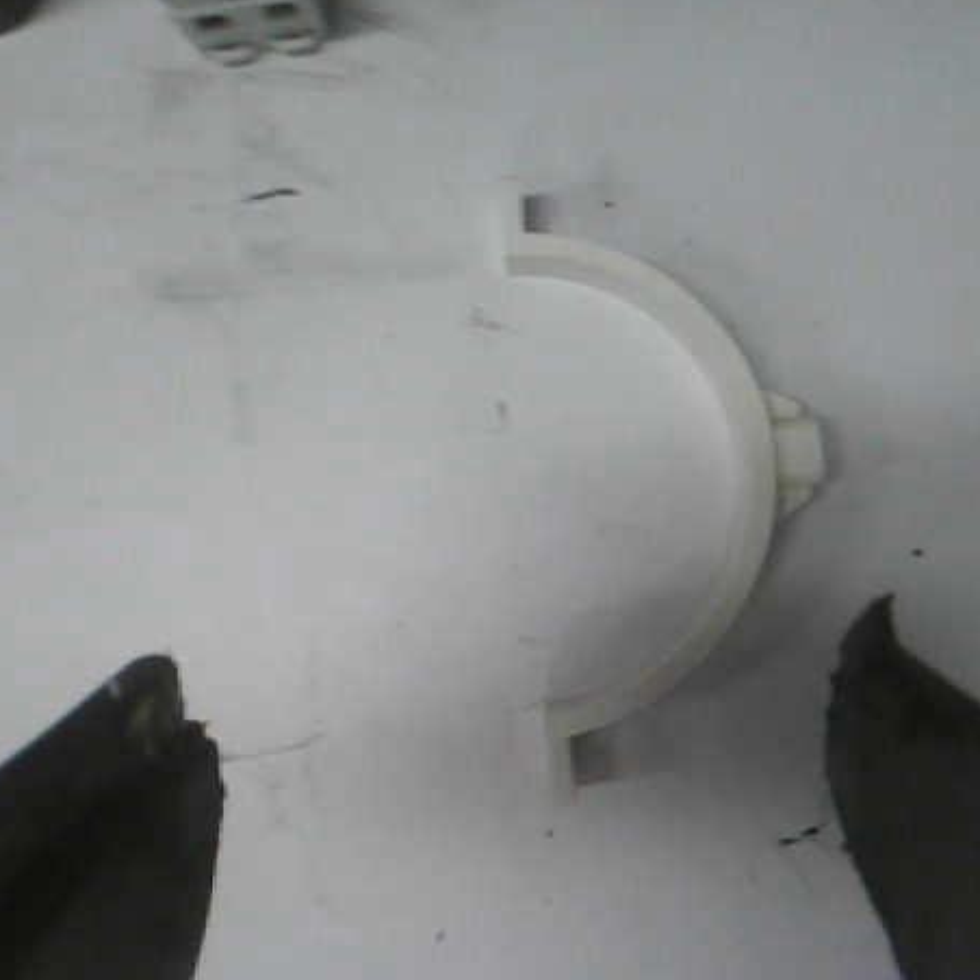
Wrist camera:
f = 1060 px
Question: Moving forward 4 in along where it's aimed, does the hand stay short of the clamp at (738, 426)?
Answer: Yes

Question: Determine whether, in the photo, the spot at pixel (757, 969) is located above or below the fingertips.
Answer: Below

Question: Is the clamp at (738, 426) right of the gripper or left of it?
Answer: Right

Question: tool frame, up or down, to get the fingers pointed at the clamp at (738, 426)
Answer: Down

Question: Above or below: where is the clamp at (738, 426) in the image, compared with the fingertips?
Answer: Above

